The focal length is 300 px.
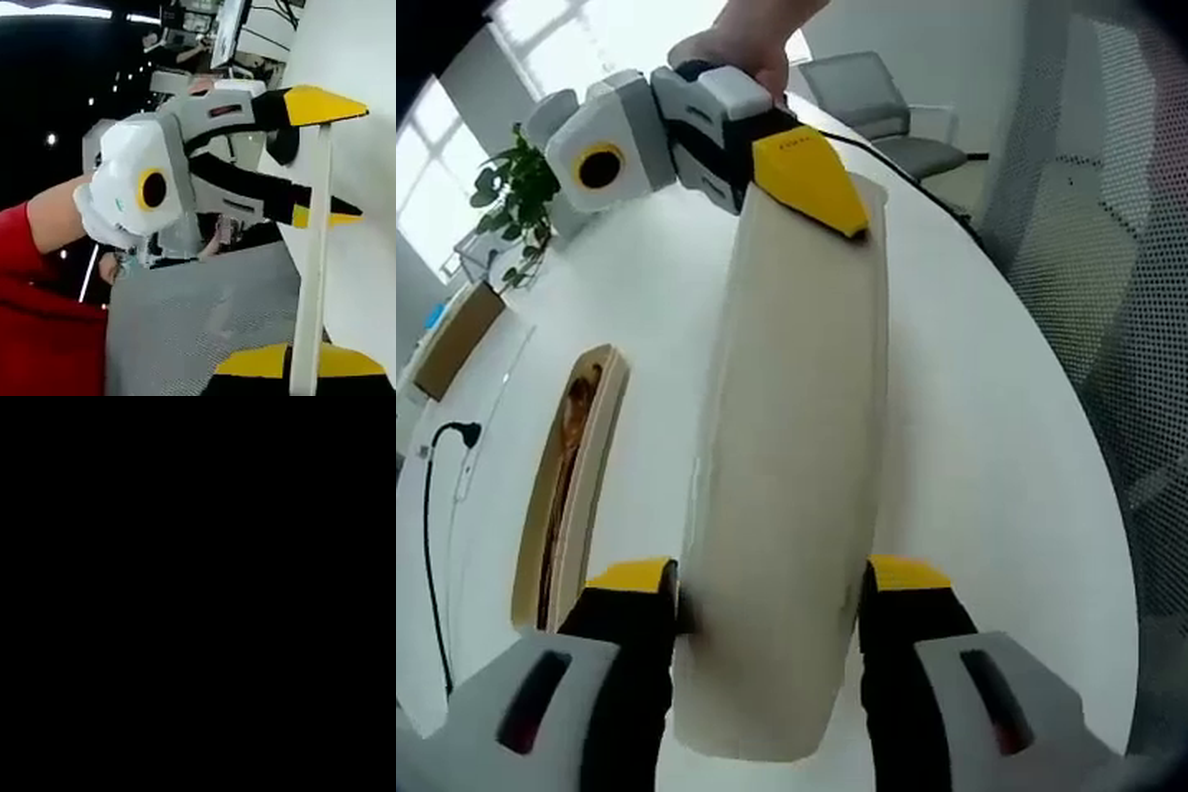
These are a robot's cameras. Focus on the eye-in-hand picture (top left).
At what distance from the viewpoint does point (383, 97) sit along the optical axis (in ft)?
0.738

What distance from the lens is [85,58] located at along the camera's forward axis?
339.7 cm

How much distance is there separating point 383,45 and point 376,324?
264 millimetres

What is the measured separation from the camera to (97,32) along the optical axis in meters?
3.298

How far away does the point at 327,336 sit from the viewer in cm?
29.0

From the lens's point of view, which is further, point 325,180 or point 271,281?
point 271,281

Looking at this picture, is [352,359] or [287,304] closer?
[352,359]

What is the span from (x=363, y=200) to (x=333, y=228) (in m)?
0.060

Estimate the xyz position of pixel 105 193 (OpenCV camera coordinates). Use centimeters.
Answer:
(-6.4, -0.3, 20.2)

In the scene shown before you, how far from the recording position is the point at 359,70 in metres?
0.267

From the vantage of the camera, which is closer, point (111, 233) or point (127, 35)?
point (111, 233)

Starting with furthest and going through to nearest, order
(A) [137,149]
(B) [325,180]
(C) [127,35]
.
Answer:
(C) [127,35]
(A) [137,149]
(B) [325,180]

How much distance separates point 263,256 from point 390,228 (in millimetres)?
238

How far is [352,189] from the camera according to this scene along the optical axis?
0.888 ft

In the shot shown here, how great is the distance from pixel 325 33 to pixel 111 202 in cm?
35.4

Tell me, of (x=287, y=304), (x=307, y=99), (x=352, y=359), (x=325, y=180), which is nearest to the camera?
(x=352, y=359)

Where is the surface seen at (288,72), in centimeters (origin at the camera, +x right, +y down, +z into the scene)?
(14.9, -22.4, 48.8)

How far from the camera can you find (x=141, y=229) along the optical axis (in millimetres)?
201

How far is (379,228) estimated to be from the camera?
0.732ft

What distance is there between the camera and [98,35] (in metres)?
3.323

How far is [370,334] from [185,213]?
19.1cm

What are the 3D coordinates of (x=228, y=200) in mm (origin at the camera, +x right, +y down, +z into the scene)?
(23, 2, 226)

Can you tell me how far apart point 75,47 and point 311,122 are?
3956mm
